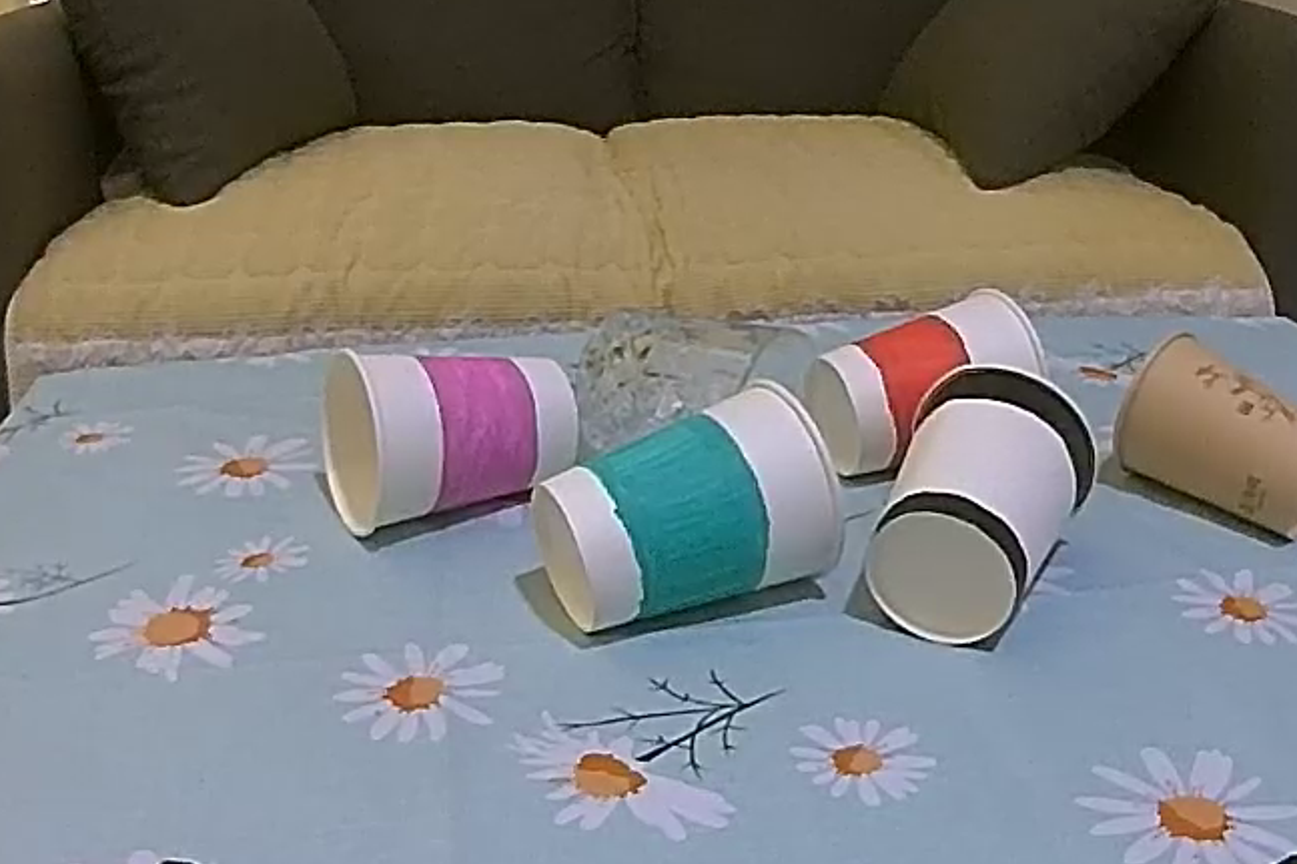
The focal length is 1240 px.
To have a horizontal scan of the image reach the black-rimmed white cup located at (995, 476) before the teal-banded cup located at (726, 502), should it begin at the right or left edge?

Right.

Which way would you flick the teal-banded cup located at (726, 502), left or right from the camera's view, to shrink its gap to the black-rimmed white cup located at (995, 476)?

Right.

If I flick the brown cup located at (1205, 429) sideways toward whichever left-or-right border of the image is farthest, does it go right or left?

Left.

